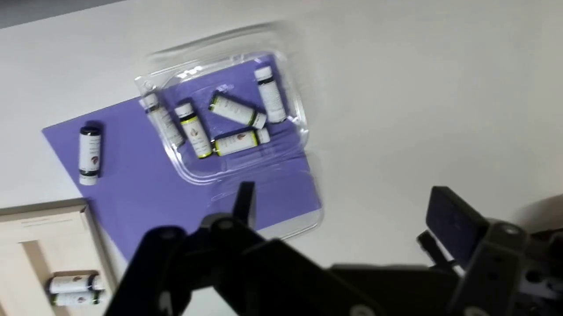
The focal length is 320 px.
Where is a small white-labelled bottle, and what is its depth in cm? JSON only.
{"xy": [268, 90], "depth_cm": 43.7}
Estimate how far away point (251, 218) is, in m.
0.134
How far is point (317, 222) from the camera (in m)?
0.556
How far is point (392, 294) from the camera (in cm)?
8.6
